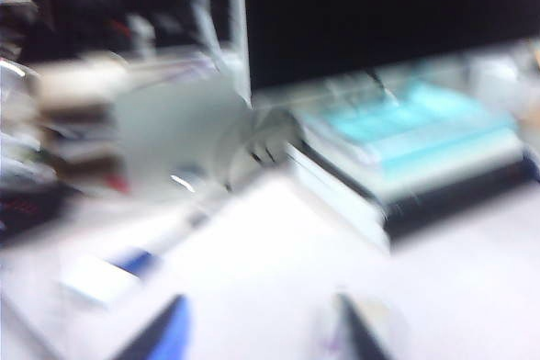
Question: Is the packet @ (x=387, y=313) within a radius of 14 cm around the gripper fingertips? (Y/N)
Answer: N

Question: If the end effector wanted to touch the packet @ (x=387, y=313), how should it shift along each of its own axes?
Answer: right 8.6 cm, down 24.6 cm and forward 19.6 cm

